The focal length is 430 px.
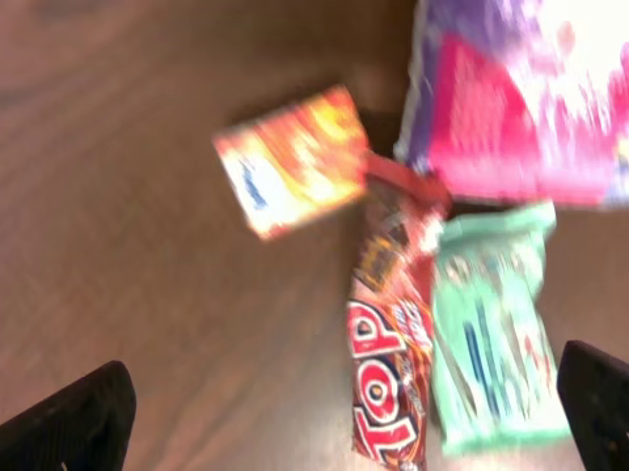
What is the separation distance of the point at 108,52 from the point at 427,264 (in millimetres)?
223

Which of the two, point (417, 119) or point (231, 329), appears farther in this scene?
point (231, 329)

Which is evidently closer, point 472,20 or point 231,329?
point 472,20

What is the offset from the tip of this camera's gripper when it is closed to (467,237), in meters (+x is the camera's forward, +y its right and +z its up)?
(0.112, 0.071, 0.033)

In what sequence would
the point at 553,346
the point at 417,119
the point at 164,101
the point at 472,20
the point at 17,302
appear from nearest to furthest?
the point at 472,20
the point at 417,119
the point at 553,346
the point at 164,101
the point at 17,302

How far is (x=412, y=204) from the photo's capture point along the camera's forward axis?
20.6cm

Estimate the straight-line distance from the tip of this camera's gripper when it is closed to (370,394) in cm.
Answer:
12.7

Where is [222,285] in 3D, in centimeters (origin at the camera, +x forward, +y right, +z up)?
(25.7, -5.5, -3.0)

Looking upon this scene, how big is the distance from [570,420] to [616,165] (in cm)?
13.0

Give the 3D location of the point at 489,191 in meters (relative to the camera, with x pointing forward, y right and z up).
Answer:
(0.195, 0.082, 0.021)

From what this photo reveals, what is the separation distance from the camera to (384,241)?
0.211 m

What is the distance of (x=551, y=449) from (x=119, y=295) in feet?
0.886

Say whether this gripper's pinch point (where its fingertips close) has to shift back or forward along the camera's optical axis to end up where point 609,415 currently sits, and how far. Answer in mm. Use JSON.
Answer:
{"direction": "back", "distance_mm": 19}

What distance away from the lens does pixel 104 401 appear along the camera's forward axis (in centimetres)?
8.7

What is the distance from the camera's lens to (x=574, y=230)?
8.77 inches

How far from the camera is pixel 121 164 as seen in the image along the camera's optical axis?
0.856ft

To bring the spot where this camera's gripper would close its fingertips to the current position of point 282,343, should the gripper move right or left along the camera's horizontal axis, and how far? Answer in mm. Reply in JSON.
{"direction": "left", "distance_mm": 23}

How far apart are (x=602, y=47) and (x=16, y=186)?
326 mm

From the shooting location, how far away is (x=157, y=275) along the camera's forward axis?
0.263 m

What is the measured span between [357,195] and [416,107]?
0.052 m

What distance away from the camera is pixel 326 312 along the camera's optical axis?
24.8 cm

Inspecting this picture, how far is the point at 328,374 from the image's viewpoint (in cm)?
25.1

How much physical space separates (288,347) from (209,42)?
0.604 feet

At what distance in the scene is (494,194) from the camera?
19.6 centimetres

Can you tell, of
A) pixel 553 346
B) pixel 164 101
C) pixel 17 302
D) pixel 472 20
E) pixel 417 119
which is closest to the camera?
pixel 472 20

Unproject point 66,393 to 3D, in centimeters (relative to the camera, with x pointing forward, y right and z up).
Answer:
(7.9, -4.5, -2.9)
